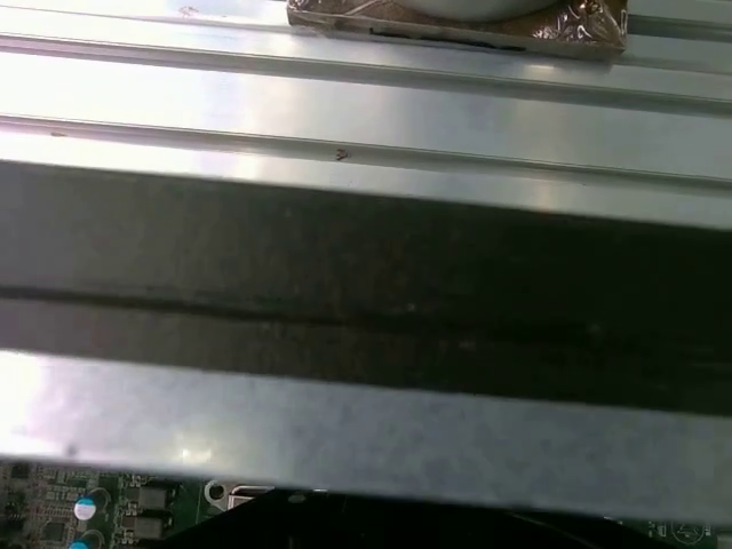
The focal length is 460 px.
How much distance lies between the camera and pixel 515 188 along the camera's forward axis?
0.681ft

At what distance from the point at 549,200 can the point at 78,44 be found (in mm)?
235

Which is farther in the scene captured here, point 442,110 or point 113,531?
point 442,110

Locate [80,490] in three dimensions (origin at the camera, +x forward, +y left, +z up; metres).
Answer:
(0.169, 0.106, -0.079)

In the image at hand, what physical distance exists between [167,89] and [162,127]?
0.020 m

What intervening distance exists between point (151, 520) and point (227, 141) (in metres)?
0.161

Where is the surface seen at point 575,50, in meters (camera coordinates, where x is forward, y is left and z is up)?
(0.209, -0.099, 0.107)

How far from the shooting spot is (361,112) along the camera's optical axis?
21.2 cm

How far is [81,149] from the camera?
0.687ft

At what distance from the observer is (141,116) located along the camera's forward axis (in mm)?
211

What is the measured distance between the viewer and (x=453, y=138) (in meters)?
0.211

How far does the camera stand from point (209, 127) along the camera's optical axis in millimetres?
211

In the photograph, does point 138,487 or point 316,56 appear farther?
point 316,56

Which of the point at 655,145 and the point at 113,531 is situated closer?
the point at 113,531

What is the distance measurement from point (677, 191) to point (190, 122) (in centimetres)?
22.9

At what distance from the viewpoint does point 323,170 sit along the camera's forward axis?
20.9 centimetres

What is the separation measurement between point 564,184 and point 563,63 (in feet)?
0.197

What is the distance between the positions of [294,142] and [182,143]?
5.3cm

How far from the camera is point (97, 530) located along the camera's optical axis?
6.56 inches

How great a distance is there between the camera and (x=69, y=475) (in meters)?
0.169

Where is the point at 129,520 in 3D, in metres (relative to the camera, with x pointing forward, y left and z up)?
(0.166, 0.087, -0.090)
